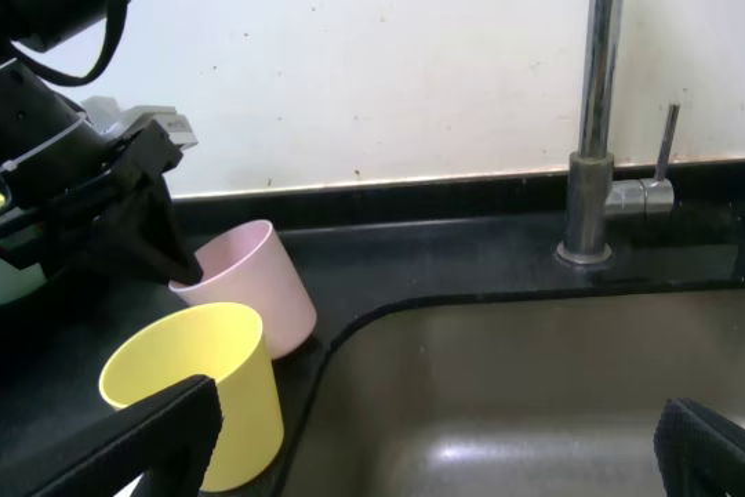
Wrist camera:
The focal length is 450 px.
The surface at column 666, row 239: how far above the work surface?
0 millimeters.
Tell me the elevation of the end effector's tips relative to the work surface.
160 millimeters.
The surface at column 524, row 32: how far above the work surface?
183 millimeters.
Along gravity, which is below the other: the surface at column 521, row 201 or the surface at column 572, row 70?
The surface at column 521, row 201.
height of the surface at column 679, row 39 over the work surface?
166 millimeters.
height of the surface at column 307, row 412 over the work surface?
0 millimeters.
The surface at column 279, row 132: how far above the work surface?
107 millimeters.
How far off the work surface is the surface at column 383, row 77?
153 millimeters.
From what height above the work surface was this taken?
241 millimeters.
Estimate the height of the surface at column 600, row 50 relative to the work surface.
178 millimeters.
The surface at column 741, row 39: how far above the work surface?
162 millimeters.
